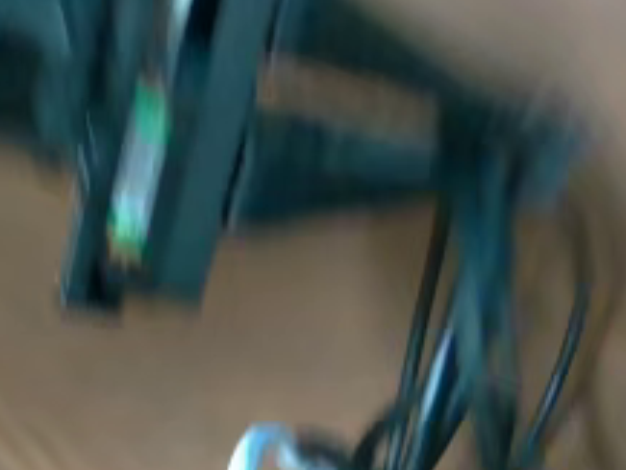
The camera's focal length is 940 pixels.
How much depth separates the surface at (451, 116) from the surface at (595, 333)?
A) 0.825 meters B) 0.184 meters C) 0.303 meters D) 0.500 meters
B)
How much depth separates the surface at (62, 119) from the surface at (561, 413)?
A) 0.186 meters B) 0.110 meters C) 0.315 meters D) 0.535 meters
A)
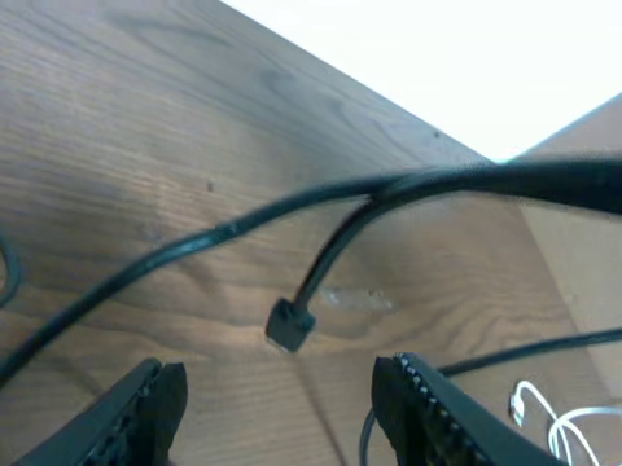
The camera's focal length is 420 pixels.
How much depth separates the surface at (56, 311) from the surface at (496, 141)?
A) 0.884 meters B) 0.137 meters C) 0.255 meters D) 0.475 meters
D)
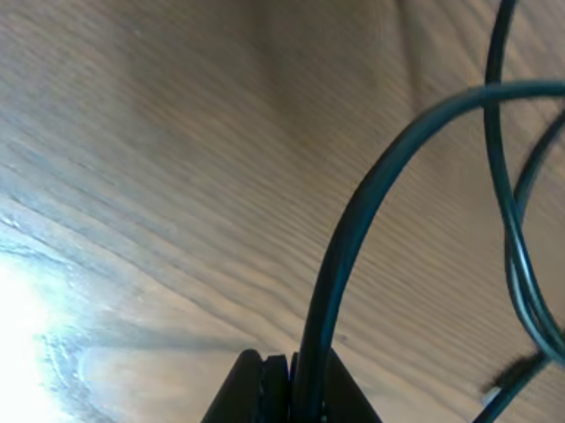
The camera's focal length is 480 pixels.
How much depth separates the surface at (2, 149) from the surface at (171, 322)?
A) 0.045 meters B) 0.087 meters C) 0.023 meters D) 0.169 meters
A)
